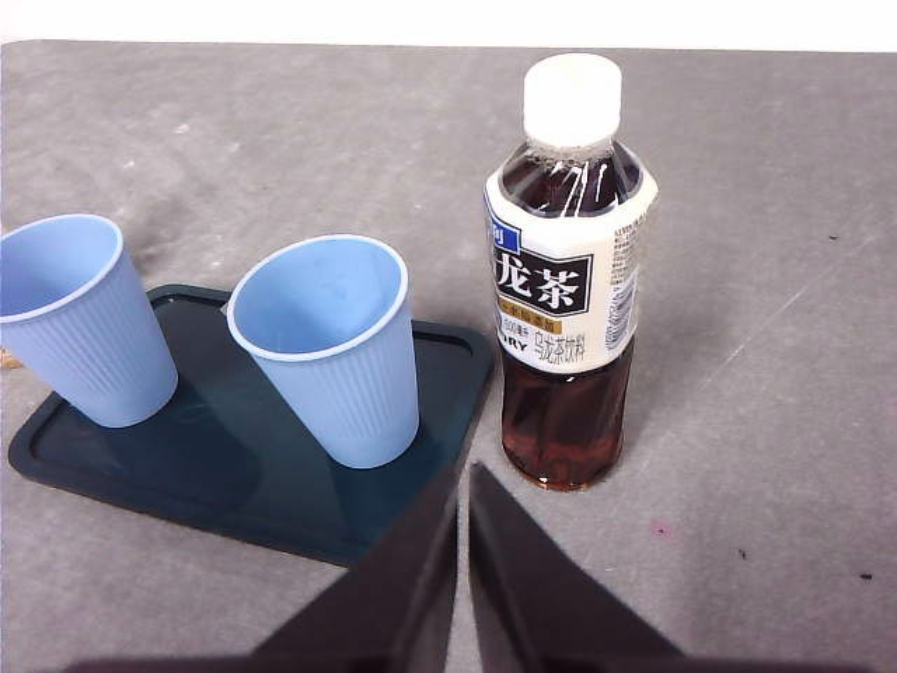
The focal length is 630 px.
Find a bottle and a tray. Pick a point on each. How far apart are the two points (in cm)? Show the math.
Bottle: at (571, 199), depth ≈ 20.4 cm
Tray: at (226, 463), depth ≈ 35.5 cm
Gap across the image ≈ 20.3 cm
Depth gap = 35.5 - 20.4 = 15.1 cm
Total distance = √(gap across the image² + depth gap²) = √(20.3² + 15.1²) = 25.3 cm
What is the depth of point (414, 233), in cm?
48.2
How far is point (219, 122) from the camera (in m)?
0.62
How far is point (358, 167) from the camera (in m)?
0.55
